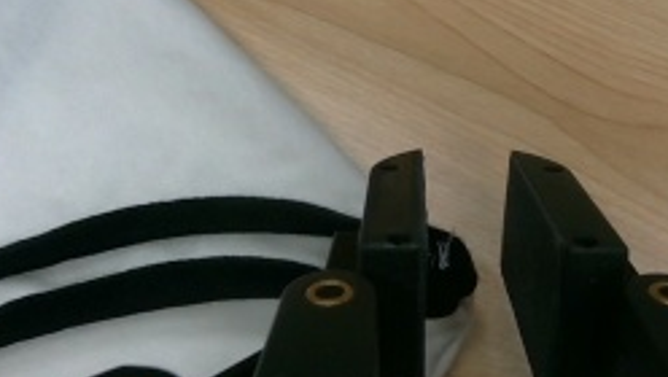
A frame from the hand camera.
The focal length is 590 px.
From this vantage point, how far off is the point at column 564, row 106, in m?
0.137 m
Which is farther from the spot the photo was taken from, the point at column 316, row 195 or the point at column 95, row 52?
the point at column 95, row 52
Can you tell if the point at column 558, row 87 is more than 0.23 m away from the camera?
no
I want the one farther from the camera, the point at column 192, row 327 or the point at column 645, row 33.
the point at column 645, row 33
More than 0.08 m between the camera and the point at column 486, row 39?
yes
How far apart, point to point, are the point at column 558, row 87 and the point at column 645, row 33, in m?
0.031 m
